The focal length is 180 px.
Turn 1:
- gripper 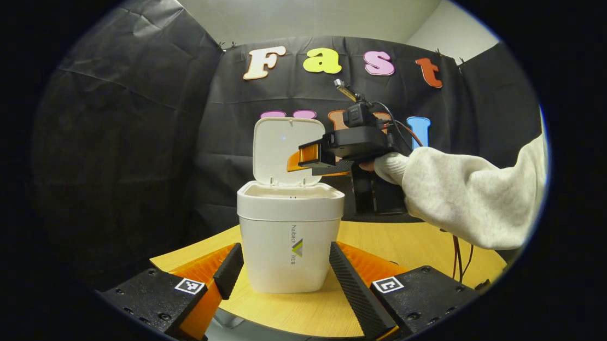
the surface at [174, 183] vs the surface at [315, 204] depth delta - 17.0 inches
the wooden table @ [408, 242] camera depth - 21.4 inches
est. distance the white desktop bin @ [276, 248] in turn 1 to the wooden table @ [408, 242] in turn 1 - 22.2 inches
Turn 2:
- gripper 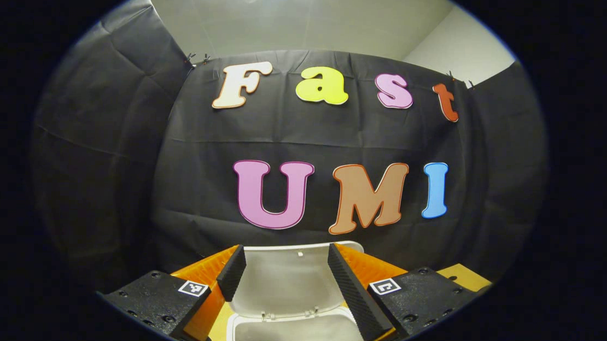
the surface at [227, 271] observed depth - 3.6 inches
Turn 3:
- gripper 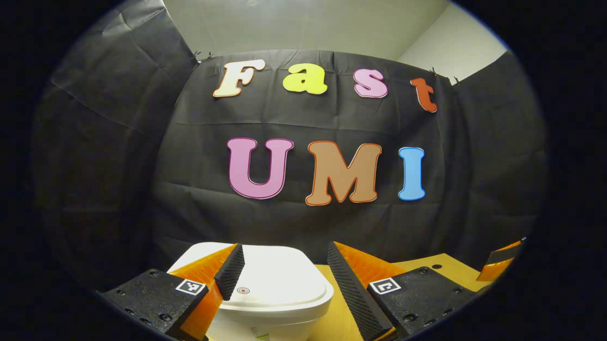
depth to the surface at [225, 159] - 28.2 inches
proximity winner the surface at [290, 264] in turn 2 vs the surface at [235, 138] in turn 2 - The surface at [290, 264] in turn 2
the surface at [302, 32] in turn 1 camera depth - 34.2 inches
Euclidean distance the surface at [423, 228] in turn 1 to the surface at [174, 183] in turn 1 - 50.1 inches
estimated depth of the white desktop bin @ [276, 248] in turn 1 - 11.0 inches
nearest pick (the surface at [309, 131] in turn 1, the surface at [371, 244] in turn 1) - The surface at [309, 131] in turn 1
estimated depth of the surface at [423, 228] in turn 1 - 25.7 inches
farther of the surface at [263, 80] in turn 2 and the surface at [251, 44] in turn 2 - The surface at [251, 44] in turn 2
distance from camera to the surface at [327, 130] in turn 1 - 33.1 inches
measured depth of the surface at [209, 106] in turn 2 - 24.8 inches
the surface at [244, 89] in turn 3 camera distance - 29.2 inches
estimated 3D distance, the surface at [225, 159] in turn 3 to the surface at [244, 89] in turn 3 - 16.4 inches
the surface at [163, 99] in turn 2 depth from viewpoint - 20.1 inches
